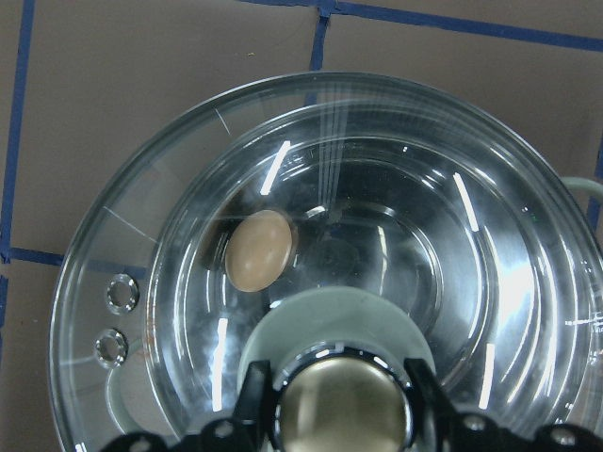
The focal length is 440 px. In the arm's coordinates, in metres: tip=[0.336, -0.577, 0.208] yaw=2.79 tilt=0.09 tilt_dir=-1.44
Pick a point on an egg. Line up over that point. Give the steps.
Egg: pixel (260, 244)
Going straight down, the gripper lands at: (336, 386)
Gap right in the picture ≈ -0.045 m
Gap up in the picture ≈ 0.046 m
Picture right, in the arm's axes = (cos(yaw), sin(yaw)) = (cos(2.79), sin(2.79)) = (-0.939, 0.344)
Picture up, in the arm's axes = (-sin(yaw), cos(yaw)) = (-0.344, -0.939)
Move = gap right × picture right + gap up × picture up = -0.045 × (-0.939, 0.344) + 0.046 × (-0.344, -0.939) = (0.026, -0.059) m
Goal = tip + move = (0.336, -0.577) + (0.026, -0.059) = (0.362, -0.636) m
Distance to move = √(0.026² + (-0.059)²) = 0.064 m
Already lined up (within 0.02 m)? 0.064 ≥ 0.02, so no
